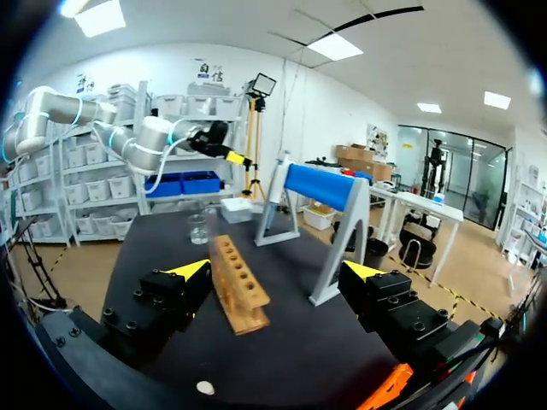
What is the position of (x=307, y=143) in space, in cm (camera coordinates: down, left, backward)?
(-99.8, -53.0, -305.7)

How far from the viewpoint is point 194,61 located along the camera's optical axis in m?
1.74

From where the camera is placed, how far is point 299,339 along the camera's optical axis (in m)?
0.25

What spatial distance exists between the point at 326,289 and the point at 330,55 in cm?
299.8

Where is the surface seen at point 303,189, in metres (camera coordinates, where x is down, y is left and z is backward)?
(-0.025, -0.063, -0.428)

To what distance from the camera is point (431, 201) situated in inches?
55.09

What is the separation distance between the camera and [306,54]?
6.994 feet

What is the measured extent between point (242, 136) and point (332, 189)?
1.74 m

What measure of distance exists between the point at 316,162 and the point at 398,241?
1.69 metres

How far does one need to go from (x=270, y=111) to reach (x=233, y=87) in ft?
2.25

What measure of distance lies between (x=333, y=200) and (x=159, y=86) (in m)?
2.57

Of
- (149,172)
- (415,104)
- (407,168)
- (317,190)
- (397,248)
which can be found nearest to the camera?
(317,190)

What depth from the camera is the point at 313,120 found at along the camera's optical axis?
2.99 metres

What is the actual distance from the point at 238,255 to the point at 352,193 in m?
0.26

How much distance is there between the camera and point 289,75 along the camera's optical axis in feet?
8.19

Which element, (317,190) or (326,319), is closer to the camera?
(326,319)

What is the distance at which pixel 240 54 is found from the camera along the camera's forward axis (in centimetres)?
200.5

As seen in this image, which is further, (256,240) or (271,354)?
(256,240)

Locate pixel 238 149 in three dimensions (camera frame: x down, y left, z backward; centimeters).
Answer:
(-66.4, 51.6, -227.4)

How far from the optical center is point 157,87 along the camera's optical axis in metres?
1.63

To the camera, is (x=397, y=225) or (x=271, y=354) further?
(x=397, y=225)

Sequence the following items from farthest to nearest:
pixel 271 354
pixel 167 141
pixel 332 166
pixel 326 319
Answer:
pixel 332 166 > pixel 167 141 > pixel 326 319 > pixel 271 354

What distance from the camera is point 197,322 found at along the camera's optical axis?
265 mm
